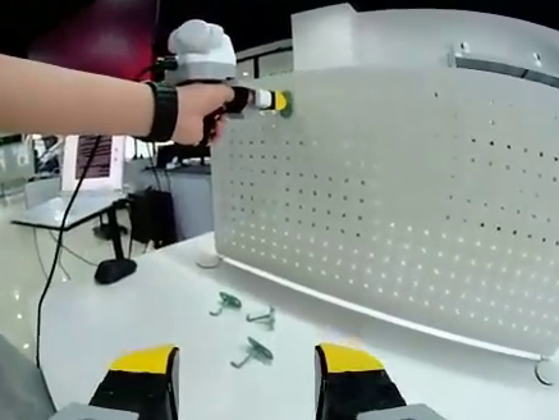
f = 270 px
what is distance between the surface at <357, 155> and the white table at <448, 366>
~12.7 inches

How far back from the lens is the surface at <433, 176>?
~12.2 inches

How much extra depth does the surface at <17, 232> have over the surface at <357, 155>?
~84.6 inches

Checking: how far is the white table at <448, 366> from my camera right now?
~10.4 inches

